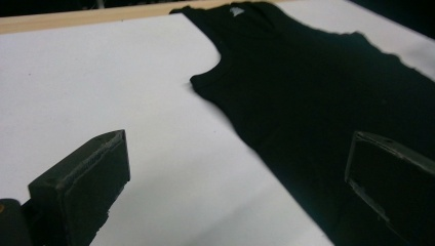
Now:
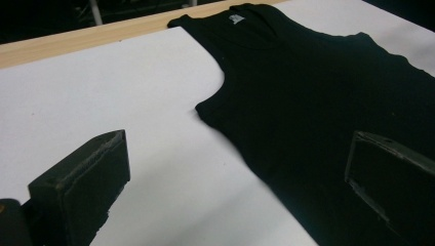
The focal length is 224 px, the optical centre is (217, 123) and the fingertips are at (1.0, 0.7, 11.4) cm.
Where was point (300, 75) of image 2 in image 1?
[294, 62]
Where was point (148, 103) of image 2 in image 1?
[145, 73]
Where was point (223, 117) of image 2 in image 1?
[216, 91]
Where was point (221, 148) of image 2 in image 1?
[212, 116]
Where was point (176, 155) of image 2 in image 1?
[168, 119]
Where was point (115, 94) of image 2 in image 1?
[113, 64]
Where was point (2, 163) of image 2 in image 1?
out of view
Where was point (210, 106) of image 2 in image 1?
[205, 80]
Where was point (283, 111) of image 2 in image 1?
[276, 91]
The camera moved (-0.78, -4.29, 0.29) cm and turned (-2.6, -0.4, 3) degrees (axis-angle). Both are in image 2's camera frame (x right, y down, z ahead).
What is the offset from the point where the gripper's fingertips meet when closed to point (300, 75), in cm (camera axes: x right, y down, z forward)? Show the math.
In image 1: (294, 62)
Lens distortion: small
With the camera's turn undone = (294, 62) rotated by (2.6, 0.4, -3) degrees = (293, 47)
Parallax in y = 47 - 75 = -28 px
Pixels from centre = 47 - 123 = -76 px
Depth = (focal length · move down - pixels from centre · move ahead) / parallax = (224 · (-4.29) - (-76) · 0.29) / (-28) = (-960.96 - (-22.04)) / (-28) = -938.92 / (-28) = 33.5 cm
Right of the camera = (x - centre x) · depth / focal length = (300 - 217) · 33.5 / 224 = 12.4 cm
Down from the camera = (y - centre y) · depth / focal length = (75 - 123) · 33.5 / 224 = -7.2 cm
Offset = (right, down, depth) - fingertips = (12.4, -7.2, 33.5) - (1.0, 0.7, 11.4) = (11.4, -7.9, 22.1) cm
Is that point where the fingertips would close? no
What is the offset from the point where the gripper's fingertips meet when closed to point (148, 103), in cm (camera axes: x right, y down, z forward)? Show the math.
In image 1: (145, 73)
Lens distortion: small
With the camera's turn undone = (145, 73) rotated by (2.6, 0.4, -3) degrees = (143, 66)
Parallax in y = 66 - 103 = -37 px
Pixels from centre = 66 - 123 = -57 px
Depth = (focal length · move down - pixels from centre · move ahead) / parallax = (224 · (-4.29) - (-57) · 0.29) / (-37) = (-960.96 - (-16.53)) / (-37) = -944.43 / (-37) = 25.5 cm
Right of the camera = (x - centre x) · depth / focal length = (148 - 217) · 25.5 / 224 = -7.9 cm
Down from the camera = (y - centre y) · depth / focal length = (103 - 123) · 25.5 / 224 = -2.3 cm
Offset = (right, down, depth) - fingertips = (-7.9, -2.3, 25.5) - (1.0, 0.7, 11.4) = (-8.9, -3.0, 14.1) cm
Is that point where the fingertips would close? no
